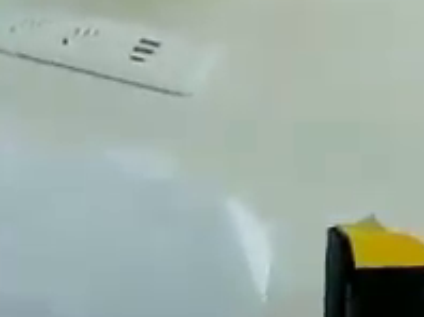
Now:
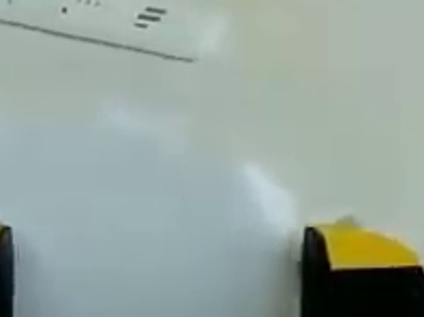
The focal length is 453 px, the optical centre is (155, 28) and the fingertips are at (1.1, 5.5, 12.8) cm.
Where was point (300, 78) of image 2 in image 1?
[287, 112]
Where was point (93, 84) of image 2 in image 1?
[88, 118]
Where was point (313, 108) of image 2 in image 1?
[298, 142]
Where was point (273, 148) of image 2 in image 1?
[258, 183]
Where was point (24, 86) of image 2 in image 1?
[27, 120]
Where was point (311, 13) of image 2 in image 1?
[301, 44]
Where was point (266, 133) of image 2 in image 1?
[257, 164]
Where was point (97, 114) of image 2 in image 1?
[96, 148]
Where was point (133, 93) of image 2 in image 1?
[130, 127]
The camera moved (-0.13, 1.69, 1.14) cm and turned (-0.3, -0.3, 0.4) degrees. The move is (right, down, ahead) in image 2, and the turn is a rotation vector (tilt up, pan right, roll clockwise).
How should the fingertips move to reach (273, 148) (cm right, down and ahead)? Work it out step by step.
Same point in image 1: (258, 183)
Lens distortion: too large to triangulate
Depth ≈ 15.8 cm
Right of the camera ≈ 4.3 cm
Down from the camera ≈ 4.4 cm
From the fingertips = (right, down, depth) − fingertips = (4.3, 4.4, 15.8) − (1.1, 5.5, 12.8) = (3.2, -1.1, 3.0) cm
Between the fingers? no
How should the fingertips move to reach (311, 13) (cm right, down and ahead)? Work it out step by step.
Same point in image 1: (301, 44)
Lens distortion: small
Corrected for the turn = (301, 44) rotated by (0.3, 0.3, -0.4) degrees = (304, 41)
Shift in y = 41 − 13 = 28 px
Pixels from centre = 41 − 28 = 13 px
Depth = (focal length × move down − pixels from centre × move ahead) ÷ shift = (453 × 1.69 − 13 × 1.14) ÷ 28 = (765.57 − 14.82) ÷ 28 = 750.75 ÷ 28 = 26.8 cm
Right of the camera ≈ 9.7 cm
Down from the camera ≈ -0.9 cm
From the fingertips = (right, down, depth) − fingertips = (9.7, -0.9, 26.8) − (1.1, 5.5, 12.8) = (8.6, -6.4, 14.0) cm
Between the fingers? no
